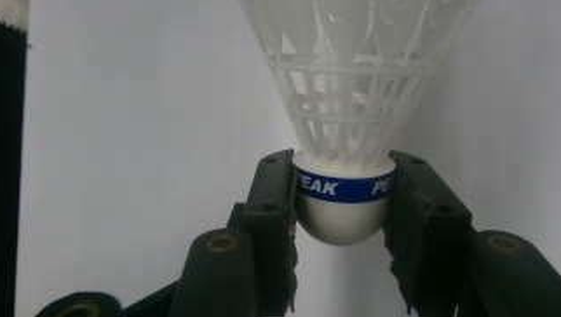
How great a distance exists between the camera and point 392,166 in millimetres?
78

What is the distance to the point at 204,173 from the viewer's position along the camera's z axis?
0.19 m

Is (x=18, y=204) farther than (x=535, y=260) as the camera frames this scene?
Yes

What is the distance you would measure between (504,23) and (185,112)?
17.4 cm

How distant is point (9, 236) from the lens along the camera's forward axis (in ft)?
0.67

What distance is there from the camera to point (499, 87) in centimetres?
19.1

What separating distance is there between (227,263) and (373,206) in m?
0.03

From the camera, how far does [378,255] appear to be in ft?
0.61

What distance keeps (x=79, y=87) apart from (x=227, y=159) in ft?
0.28

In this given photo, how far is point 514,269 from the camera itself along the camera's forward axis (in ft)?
0.19

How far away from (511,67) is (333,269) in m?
0.14

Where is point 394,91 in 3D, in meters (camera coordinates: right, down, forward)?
(0.020, -0.012, 0.066)

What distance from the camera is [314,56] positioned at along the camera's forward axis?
0.208 ft

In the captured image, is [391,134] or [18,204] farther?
[18,204]

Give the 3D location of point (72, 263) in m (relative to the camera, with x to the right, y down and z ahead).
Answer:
(-0.104, 0.053, 0.194)

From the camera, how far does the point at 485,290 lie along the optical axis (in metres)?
0.06

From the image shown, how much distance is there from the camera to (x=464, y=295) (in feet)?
0.22

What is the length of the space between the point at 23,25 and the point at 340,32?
0.24 m

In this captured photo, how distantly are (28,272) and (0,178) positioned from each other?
0.05m

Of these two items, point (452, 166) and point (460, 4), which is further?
point (452, 166)

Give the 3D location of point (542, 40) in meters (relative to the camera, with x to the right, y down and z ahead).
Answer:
(0.139, -0.062, 0.192)
